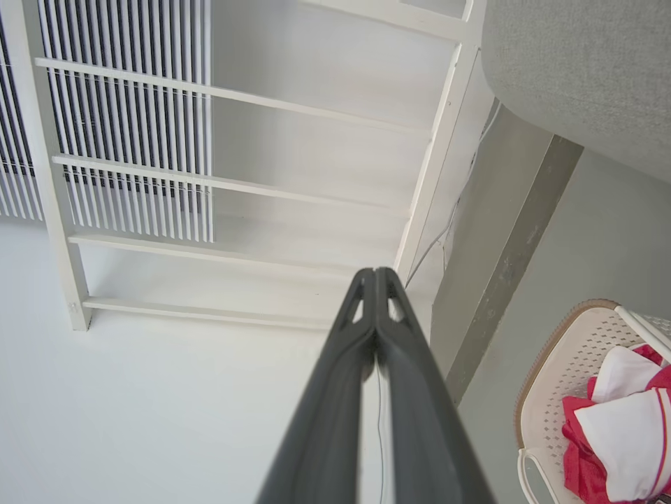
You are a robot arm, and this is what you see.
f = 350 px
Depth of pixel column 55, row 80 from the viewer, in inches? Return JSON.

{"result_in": 29.1}

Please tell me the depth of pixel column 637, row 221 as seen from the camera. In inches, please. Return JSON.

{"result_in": 18.8}

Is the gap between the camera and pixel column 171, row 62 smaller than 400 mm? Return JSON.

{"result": false}

